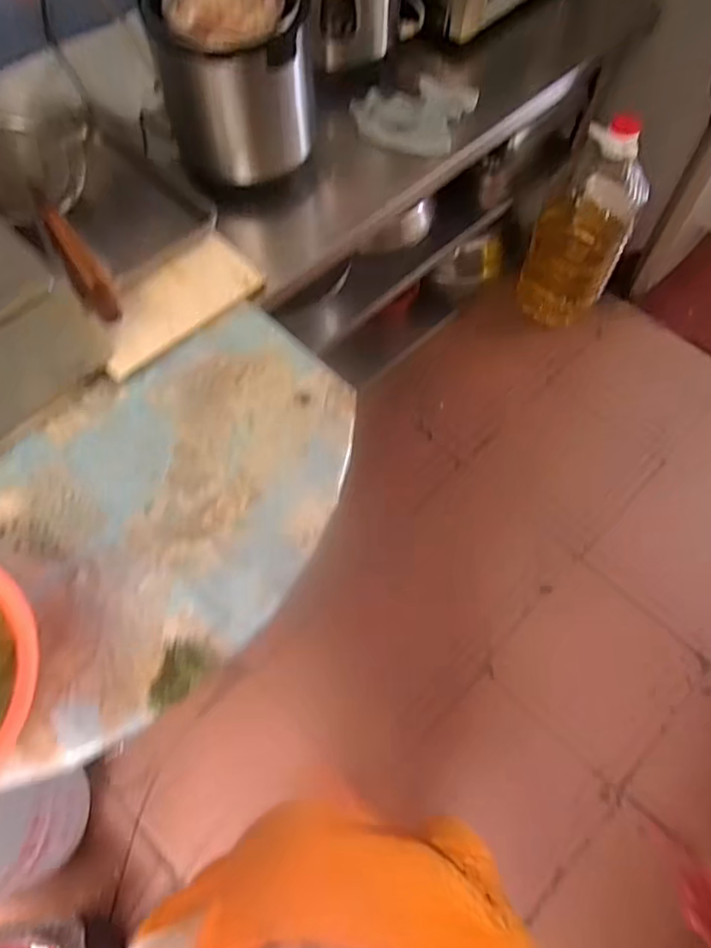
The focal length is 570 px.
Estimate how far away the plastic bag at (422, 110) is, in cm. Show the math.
Opposite edges: (350, 109), (475, 109)
True size ~ 25.5 cm
Size in the image = 475 - 350 = 125 px
Depth = focal length * true size / size in the image = 570 * 25.5 / 125 = 116.3 cm
